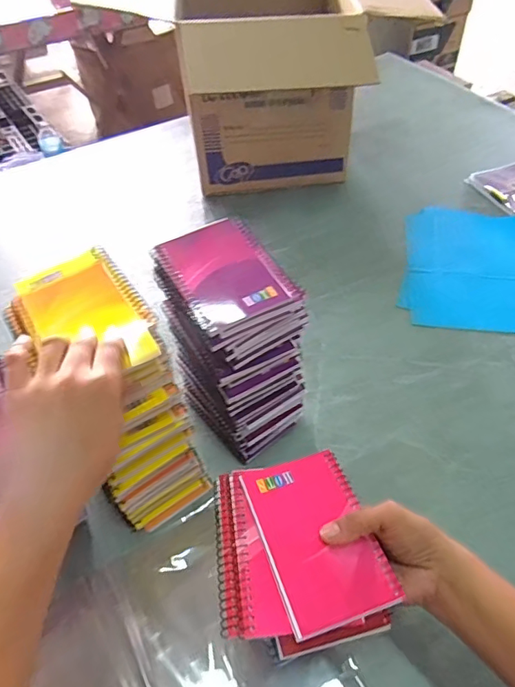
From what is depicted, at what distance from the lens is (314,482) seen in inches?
16.12

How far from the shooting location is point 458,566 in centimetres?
35.7

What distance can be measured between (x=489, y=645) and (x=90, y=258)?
0.464 m

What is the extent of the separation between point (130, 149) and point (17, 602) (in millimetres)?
1141

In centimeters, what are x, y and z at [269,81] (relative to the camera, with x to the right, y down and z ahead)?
(2.2, -42.8, 80.7)

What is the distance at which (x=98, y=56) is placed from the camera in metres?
2.288

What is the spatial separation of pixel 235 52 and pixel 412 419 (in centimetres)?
61.7

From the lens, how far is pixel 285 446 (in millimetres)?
601

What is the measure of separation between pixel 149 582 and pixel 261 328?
0.338 metres

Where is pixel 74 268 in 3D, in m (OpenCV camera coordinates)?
(-0.171, -0.071, 0.486)

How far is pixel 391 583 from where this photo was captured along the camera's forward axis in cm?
34.9

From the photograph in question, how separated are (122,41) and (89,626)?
229.2cm

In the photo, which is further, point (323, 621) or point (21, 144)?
point (21, 144)

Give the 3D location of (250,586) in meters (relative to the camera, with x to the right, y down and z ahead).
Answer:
(-0.003, 0.170, 0.350)

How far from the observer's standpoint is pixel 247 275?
448 millimetres

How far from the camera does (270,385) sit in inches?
20.38

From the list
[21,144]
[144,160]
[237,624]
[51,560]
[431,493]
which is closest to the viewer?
[51,560]

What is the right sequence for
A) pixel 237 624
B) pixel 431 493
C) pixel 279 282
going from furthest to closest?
pixel 431 493
pixel 279 282
pixel 237 624

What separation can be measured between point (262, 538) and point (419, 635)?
0.764ft

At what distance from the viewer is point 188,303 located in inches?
17.31

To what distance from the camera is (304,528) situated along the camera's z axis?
37.6 cm

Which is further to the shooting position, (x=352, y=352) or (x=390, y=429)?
(x=352, y=352)

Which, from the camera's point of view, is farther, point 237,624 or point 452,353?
point 452,353
